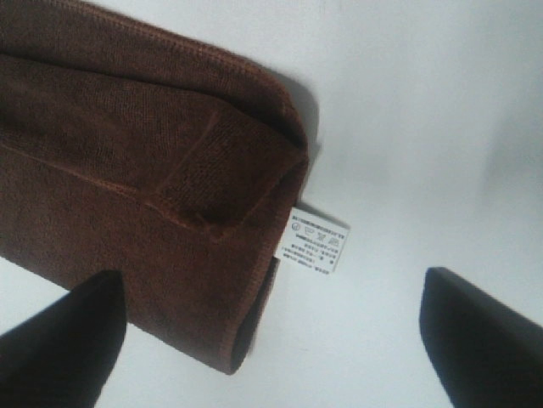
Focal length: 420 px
Compared with the jaws, the tag is off to the right.
The sideways correction needed to align the end effector with the towel at (153, 149) is five centimetres to the left.
Measured along the approach axis, the fingertips are short of the tag by eight centimetres.
